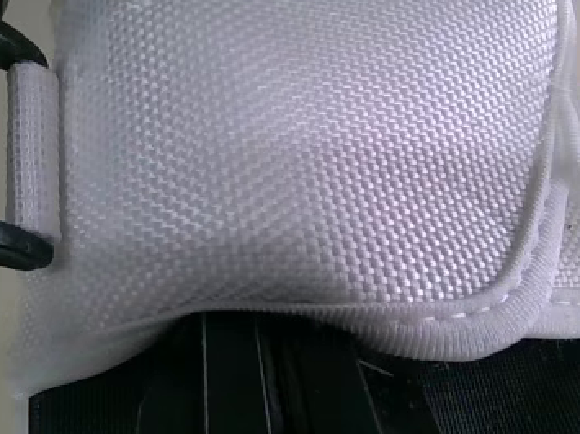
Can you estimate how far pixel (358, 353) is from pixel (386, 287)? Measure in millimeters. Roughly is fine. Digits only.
8
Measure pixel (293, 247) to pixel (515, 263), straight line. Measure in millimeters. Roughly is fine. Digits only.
31
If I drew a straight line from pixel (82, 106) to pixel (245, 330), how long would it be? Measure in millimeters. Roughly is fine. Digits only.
39
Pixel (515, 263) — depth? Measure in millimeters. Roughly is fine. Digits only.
86
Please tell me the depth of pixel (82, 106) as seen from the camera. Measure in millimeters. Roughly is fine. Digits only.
85
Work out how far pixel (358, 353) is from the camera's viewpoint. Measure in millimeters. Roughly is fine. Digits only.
75
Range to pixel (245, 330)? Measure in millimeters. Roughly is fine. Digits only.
70
